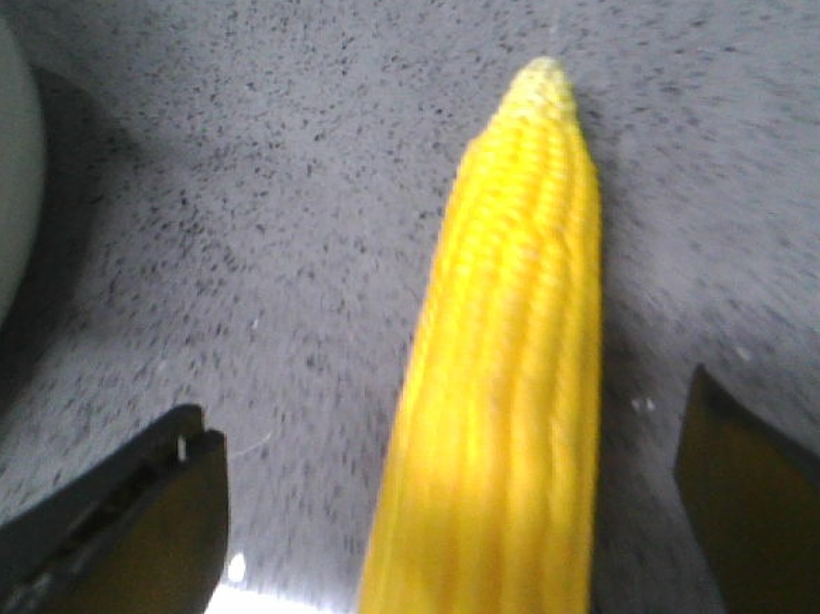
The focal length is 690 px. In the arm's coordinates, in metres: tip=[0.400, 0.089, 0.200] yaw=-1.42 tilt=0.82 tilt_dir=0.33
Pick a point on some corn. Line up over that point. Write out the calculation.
Corn: at (483, 528)
Where the gripper would land: (485, 481)
Error right in the image ≈ -0.001 m
Error up in the image ≈ -0.010 m
Image right, in the arm's axes = (cos(yaw), sin(yaw)) = (cos(-1.42), sin(-1.42)) = (0.150, -0.989)
Image up, in the arm's axes = (-sin(yaw), cos(yaw)) = (0.989, 0.150)
Move = error right × image right + error up × image up = -0.001 × (0.150, -0.989) + (-0.010) × (0.989, 0.150) = (-0.010, -0.001) m
New position = tip + move = (0.400, 0.089) + (-0.010, -0.001) = (0.390, 0.088) m
Distance to move = √((-0.010)² + (-0.001)²) = 0.010 m
Lined up to begin with (within 0.02 m)? 0.010 < 0.02, so yes
